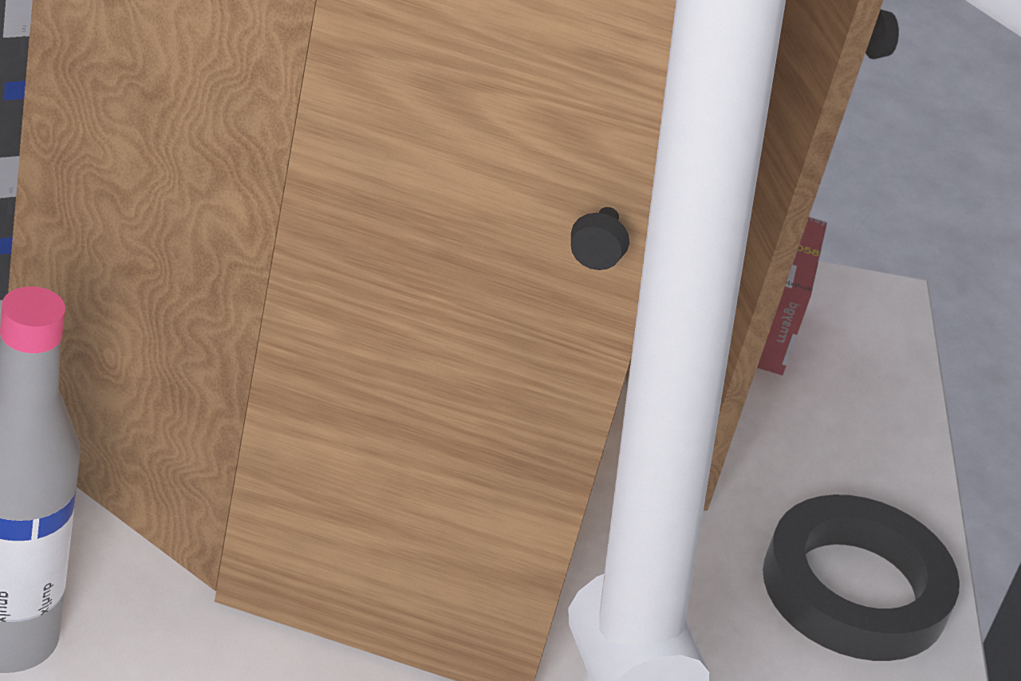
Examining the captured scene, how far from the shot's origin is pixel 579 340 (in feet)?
3.90

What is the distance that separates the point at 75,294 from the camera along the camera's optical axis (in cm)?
133.2

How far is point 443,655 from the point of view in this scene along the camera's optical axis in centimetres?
134.0

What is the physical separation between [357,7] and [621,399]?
0.52 m

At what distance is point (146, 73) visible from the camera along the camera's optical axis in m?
1.22

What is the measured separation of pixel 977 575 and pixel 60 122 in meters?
1.44

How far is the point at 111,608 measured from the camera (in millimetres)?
1345

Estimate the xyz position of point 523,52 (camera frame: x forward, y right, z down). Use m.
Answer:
(1.098, 0.006, -0.130)

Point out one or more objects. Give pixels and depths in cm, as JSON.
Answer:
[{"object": "bottle", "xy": [33, 478], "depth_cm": 120.8}]

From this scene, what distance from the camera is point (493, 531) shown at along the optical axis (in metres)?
1.28

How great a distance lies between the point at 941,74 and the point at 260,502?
2083mm

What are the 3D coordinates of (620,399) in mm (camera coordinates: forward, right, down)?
(1568, 71, 38)

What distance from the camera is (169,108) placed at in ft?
3.99

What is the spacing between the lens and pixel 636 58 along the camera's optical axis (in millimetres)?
1085

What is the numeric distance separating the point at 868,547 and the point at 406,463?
0.37 meters

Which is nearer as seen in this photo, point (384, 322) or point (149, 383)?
point (384, 322)

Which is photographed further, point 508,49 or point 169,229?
point 169,229

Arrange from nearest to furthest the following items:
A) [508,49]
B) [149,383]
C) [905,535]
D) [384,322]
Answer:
[508,49] < [384,322] < [149,383] < [905,535]
